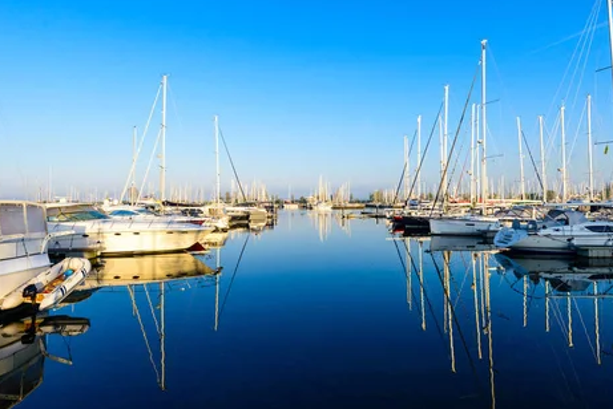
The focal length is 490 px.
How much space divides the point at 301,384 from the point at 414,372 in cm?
212

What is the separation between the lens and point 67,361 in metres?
10.0

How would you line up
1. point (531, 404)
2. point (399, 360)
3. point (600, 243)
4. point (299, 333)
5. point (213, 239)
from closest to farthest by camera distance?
point (531, 404)
point (399, 360)
point (299, 333)
point (600, 243)
point (213, 239)

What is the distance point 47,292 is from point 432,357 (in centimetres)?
1028

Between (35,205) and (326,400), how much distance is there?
41.6 ft

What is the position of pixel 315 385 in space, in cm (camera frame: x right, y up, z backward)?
(16, -309, -850)

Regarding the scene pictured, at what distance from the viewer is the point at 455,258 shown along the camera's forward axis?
26.2 meters

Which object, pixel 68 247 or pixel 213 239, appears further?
pixel 213 239

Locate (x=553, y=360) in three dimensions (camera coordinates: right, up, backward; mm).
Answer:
(4833, -3047, -9623)

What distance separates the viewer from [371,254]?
2891cm

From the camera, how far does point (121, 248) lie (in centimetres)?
2711

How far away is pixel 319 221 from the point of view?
6966 centimetres

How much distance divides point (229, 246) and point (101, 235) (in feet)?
32.2

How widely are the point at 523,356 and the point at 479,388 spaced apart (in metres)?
2.17

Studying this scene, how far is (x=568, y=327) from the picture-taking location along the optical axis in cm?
1213

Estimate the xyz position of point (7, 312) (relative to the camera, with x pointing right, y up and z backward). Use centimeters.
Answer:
(-799, -289, -1342)

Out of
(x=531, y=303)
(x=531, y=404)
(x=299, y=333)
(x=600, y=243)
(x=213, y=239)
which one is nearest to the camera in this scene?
(x=531, y=404)

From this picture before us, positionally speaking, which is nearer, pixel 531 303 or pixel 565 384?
pixel 565 384

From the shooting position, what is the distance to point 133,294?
17.1 m

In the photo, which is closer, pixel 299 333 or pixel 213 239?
pixel 299 333

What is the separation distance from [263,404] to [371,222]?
194ft

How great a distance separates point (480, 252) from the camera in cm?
2835

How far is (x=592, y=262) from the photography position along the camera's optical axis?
24041 millimetres
